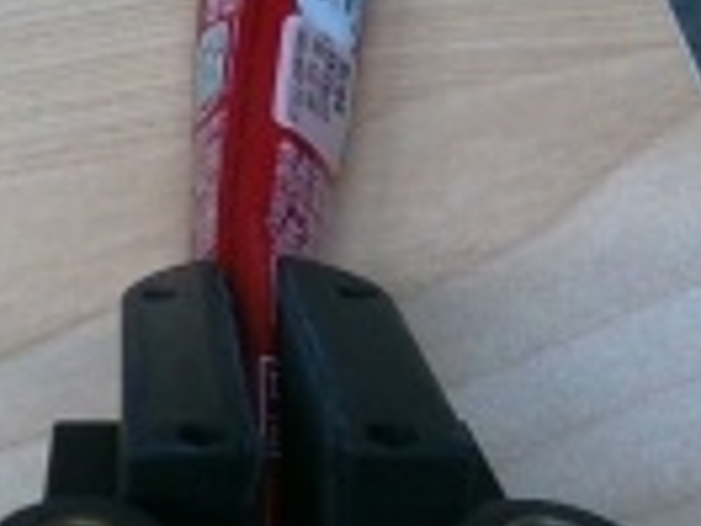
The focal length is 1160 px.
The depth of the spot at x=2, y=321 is 0.13 m.
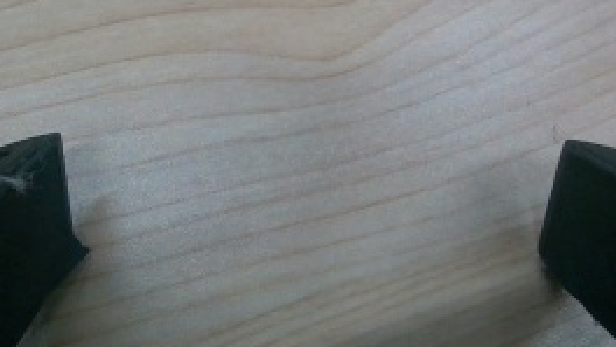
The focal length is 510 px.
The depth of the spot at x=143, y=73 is 0.11 m.
